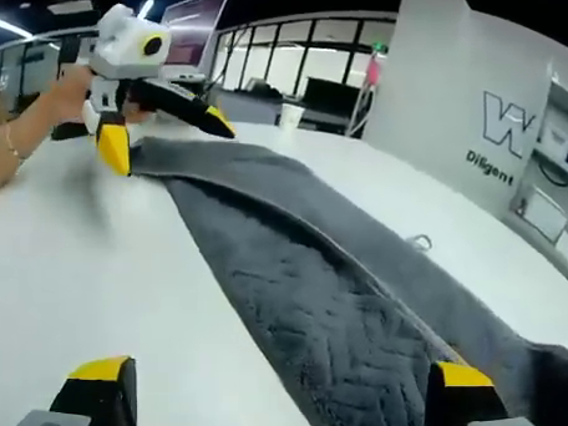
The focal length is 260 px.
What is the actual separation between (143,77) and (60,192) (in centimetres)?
16.3

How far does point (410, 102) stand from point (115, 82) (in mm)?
2784

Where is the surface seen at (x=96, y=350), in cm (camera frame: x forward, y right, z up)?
(10.0, -10.0, -7.1)

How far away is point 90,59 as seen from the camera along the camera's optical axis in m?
0.188

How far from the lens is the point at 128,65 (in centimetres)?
20.4

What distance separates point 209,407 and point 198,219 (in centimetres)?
16.8

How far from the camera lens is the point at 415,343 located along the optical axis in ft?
0.506

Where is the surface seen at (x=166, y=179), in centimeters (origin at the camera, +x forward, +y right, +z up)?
(29.8, -14.2, 4.3)

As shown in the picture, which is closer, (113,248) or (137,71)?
(113,248)

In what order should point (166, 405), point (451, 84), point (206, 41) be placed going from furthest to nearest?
point (451, 84)
point (206, 41)
point (166, 405)

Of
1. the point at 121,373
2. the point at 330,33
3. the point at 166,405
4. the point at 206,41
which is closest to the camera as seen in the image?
the point at 121,373

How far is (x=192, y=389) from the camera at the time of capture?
102 millimetres

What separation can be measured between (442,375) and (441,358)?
3.39 inches

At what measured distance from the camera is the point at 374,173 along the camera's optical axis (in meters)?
0.607

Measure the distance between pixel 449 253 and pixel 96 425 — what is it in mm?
402

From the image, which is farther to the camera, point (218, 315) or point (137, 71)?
point (137, 71)

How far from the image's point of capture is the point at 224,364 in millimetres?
121

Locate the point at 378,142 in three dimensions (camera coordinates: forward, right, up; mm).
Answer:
(2667, 1012, 777)

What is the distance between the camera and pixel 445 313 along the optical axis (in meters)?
0.194

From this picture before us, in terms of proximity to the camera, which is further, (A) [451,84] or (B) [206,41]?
(A) [451,84]

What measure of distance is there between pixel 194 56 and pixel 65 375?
0.652 m

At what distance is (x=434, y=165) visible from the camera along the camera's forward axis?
231.5 cm

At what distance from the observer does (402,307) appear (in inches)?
7.15
